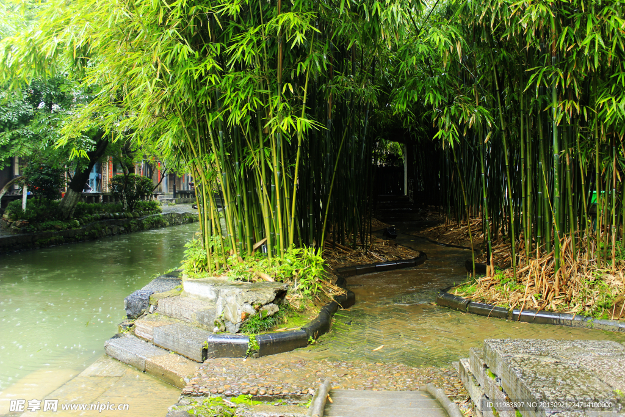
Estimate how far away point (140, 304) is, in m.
3.867
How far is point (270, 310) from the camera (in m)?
3.129
